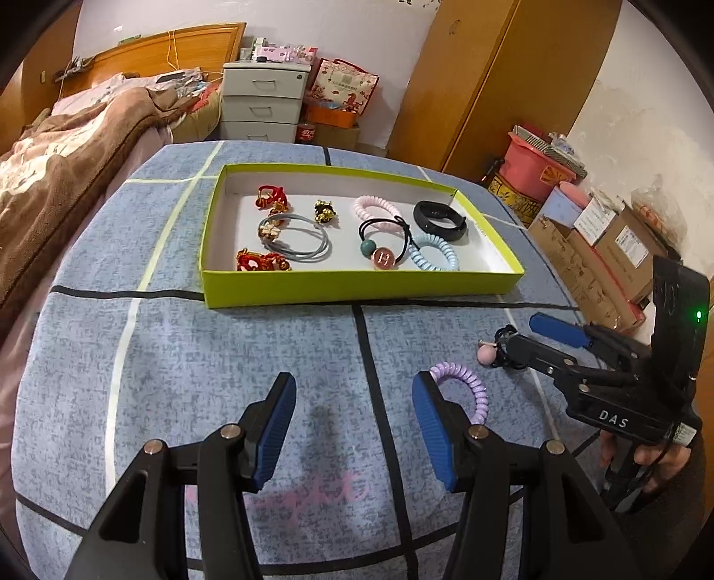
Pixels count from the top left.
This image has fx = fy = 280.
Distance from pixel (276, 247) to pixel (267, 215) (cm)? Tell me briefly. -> Approximately 5.2 centimetres.
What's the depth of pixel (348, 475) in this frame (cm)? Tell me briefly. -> Close to 12.3 centimetres.
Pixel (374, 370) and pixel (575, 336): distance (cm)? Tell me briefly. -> They're about 17.4 centimetres apart.
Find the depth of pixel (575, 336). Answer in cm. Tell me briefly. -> Approximately 17.3 centimetres.
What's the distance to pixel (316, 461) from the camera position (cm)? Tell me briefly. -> Pixel (316, 461) sits about 12.4 centimetres away.
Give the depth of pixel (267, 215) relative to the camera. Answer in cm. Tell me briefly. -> Looks like 23.1 centimetres.
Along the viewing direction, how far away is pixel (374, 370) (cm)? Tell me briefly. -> Pixel (374, 370) sits about 16.6 centimetres away.
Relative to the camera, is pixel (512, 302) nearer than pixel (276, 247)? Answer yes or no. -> No.
